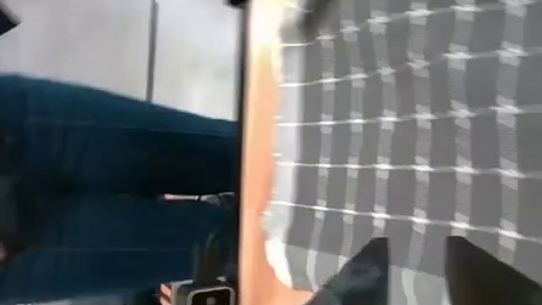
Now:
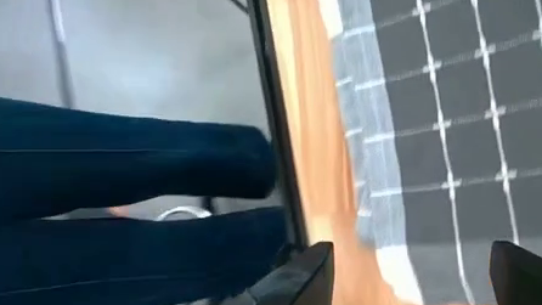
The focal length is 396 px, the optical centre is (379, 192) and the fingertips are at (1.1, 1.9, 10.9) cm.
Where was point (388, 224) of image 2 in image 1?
[280, 226]
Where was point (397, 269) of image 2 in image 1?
[278, 258]
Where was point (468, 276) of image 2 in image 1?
[316, 273]
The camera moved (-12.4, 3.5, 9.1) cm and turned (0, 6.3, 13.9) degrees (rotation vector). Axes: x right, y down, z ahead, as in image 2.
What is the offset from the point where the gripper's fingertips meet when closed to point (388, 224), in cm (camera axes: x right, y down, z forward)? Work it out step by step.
Match in image 1: (280, 226)
Lens distortion: small
With the camera's turn undone = (280, 226) rotated by (0, -6.3, -13.9) degrees = (244, 256)
Parallax in x = 244 − 388 = -144 px
Pixels from centre = 244 − 379 = -135 px
Depth = (focal length × move right − pixels from centre × move ahead) / parallax = (396 × (-12.4) − (-135) × 9.1) / (-144) = (-4910.4 − (-1228.5)) / (-144) = -3681.9 / (-144) = 25.6 cm
Right of the camera = (x − centre x) × depth / focal length = (388 − 379) × 25.6 / 396 = 0.6 cm
Down from the camera = (y − centre y) × depth / focal length = (224 − 192) × 25.6 / 396 = 2.1 cm
From the fingertips = (right, down, depth) − fingertips = (0.6, 2.1, 25.6) − (1.1, 1.9, 10.9) = (-0.5, 0.2, 14.7) cm
Would closing now pinch that exact spot? no
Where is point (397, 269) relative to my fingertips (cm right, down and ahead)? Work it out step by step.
Match in image 1: (278, 258)
Lens distortion: small
With the camera's turn undone = (278, 258) rotated by (0, -6.3, -13.9) degrees = (250, 289)
Parallax in x = 250 − 397 = -147 px
Pixels from centre = 250 − 379 = -129 px
Depth = (focal length × move right − pixels from centre × move ahead) / parallax = (396 × (-12.4) − (-129) × 9.1) / (-147) = (-4910.4 − (-1173.9)) / (-147) = -3736.5 / (-147) = 25.4 cm
Right of the camera = (x − centre x) × depth / focal length = (397 − 379) × 25.4 / 396 = 1.2 cm
Down from the camera = (y − centre y) × depth / focal length = (269 − 192) × 25.4 / 396 = 4.9 cm
From the fingertips = (right, down, depth) − fingertips = (1.2, 4.9, 25.4) − (1.1, 1.9, 10.9) = (0.1, 3.0, 14.5) cm
Would closing now pinch that exact spot? no
